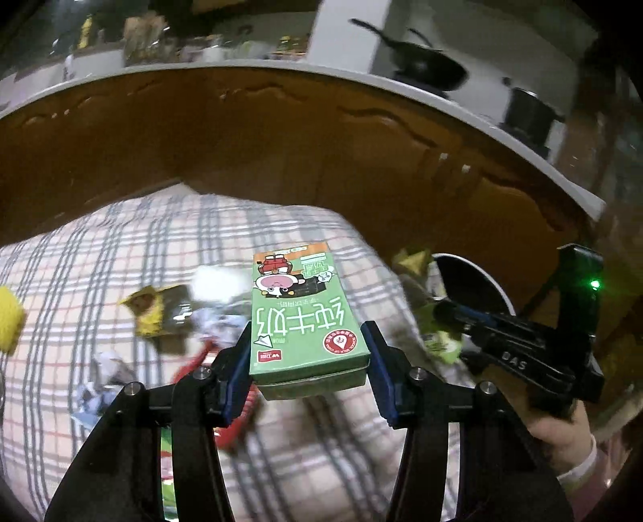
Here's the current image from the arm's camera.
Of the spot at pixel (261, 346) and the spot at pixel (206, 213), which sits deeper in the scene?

the spot at pixel (206, 213)

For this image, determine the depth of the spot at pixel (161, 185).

around 1254 mm

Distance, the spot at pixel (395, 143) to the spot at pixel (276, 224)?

around 479 mm

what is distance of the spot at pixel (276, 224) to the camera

around 382 mm

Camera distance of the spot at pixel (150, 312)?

around 186 mm

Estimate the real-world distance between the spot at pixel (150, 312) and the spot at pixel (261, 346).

around 154 mm

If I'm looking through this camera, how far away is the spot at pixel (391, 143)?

around 631 mm

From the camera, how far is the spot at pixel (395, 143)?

around 624 mm

